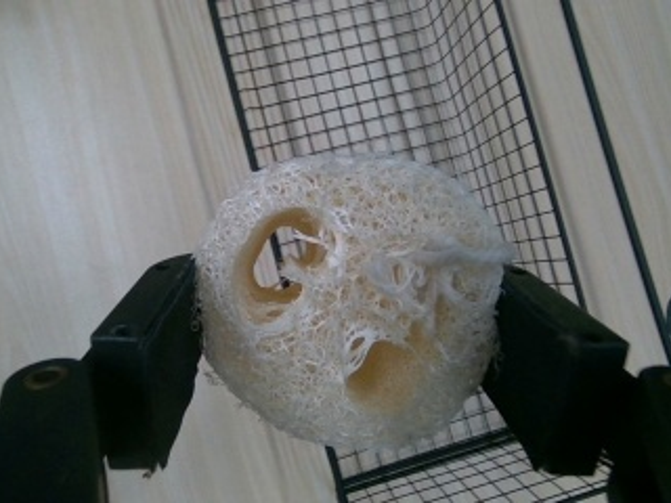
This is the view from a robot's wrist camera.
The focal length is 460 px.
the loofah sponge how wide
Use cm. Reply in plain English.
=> To grasp the loofah sponge, the gripper must open about 5.8 centimetres.
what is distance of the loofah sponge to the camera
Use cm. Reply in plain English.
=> The distance between the lens and the loofah sponge is 8.3 centimetres.
